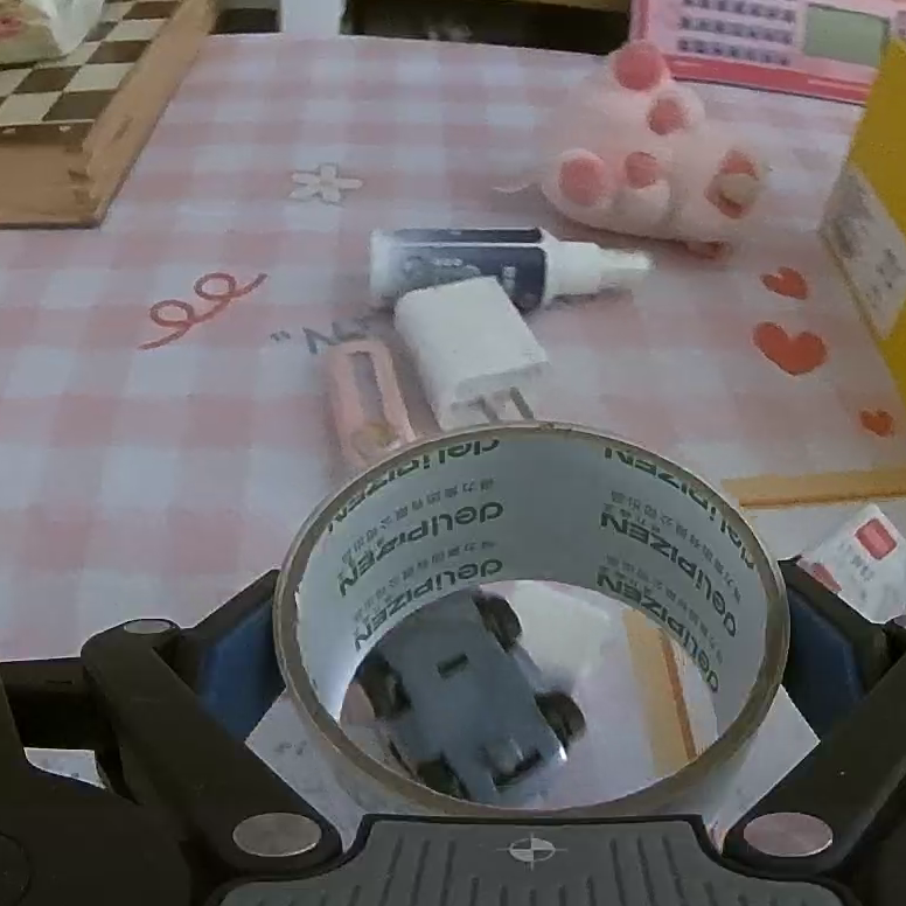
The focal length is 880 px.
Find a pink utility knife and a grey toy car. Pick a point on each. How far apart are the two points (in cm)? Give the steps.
Pink utility knife: pixel (366, 405), depth: about 29.9 cm
Grey toy car: pixel (471, 715), depth: about 19.8 cm
Gap in the image plane: about 8.3 cm
Depth gap = 29.9 - 19.8 = 10.1 cm
Distance = sqrt(gap in the image plane^2 + depth gap^2) = sqrt(8.3^2 + 10.1^2) = 13.1 cm
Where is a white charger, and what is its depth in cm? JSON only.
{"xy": [471, 347], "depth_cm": 31.3}
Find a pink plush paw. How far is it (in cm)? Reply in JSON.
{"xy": [652, 160], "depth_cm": 37.2}
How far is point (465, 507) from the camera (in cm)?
16.4
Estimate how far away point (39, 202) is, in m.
0.356
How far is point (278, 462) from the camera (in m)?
0.294
